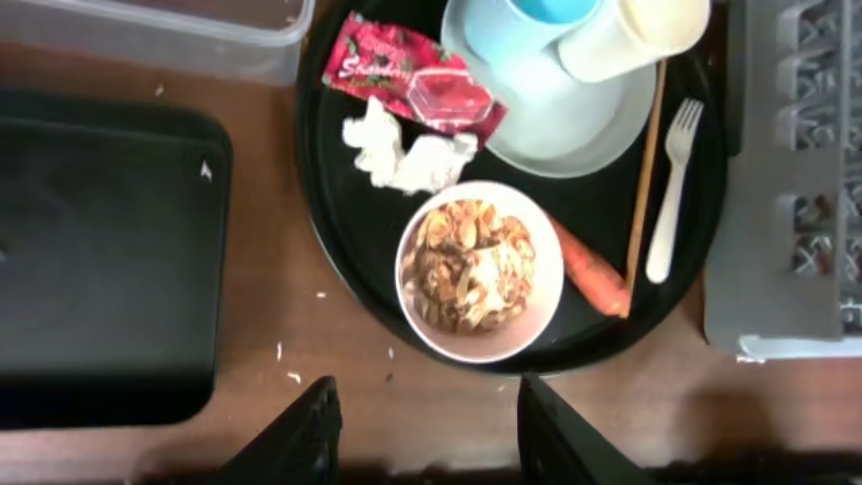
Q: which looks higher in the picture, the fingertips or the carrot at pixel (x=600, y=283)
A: The carrot at pixel (x=600, y=283)
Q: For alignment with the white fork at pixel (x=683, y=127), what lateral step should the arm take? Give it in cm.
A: Right: 22.3 cm
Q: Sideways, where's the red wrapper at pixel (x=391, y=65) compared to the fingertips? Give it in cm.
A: Left: 2.9 cm
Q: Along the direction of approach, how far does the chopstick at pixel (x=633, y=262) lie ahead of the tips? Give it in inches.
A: About 10.1 in
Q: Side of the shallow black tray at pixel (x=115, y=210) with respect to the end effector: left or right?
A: Left
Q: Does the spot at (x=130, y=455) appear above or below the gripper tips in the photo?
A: Below
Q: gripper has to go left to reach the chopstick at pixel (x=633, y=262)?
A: No
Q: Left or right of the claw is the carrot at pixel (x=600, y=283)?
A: Right
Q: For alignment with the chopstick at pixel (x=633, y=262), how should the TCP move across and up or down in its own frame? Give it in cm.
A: Right: 17.2 cm; down: 10.5 cm
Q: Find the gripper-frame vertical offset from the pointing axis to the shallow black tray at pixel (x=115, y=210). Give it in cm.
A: Down: 3.2 cm
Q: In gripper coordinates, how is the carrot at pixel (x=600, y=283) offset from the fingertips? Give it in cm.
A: Right: 13.0 cm; down: 10.4 cm; forward: 21.9 cm
